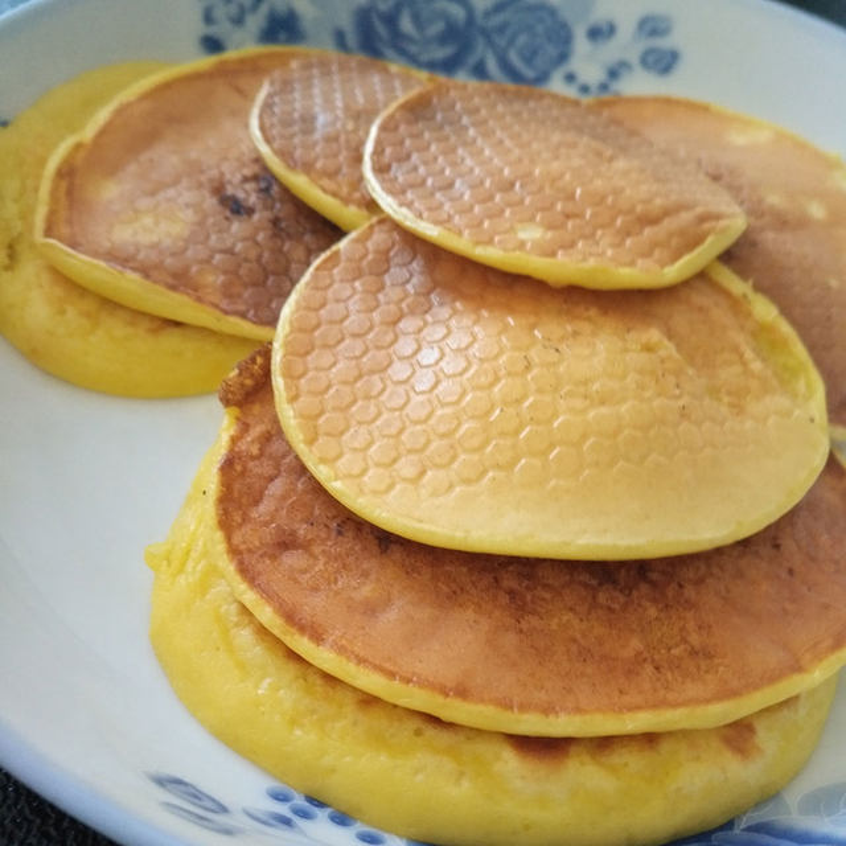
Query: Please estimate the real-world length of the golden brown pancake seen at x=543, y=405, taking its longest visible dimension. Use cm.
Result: 8.8
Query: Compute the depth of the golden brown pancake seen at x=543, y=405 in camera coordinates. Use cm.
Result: 23.4
